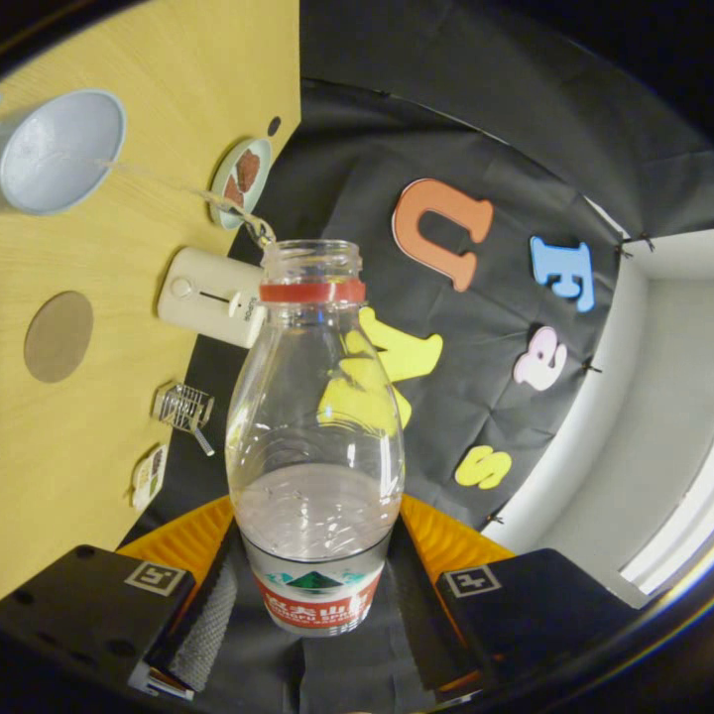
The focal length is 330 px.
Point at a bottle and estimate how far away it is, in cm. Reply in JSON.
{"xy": [314, 452], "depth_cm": 8.7}
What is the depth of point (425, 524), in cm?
10.1
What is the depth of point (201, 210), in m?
0.422
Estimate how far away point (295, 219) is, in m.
0.723
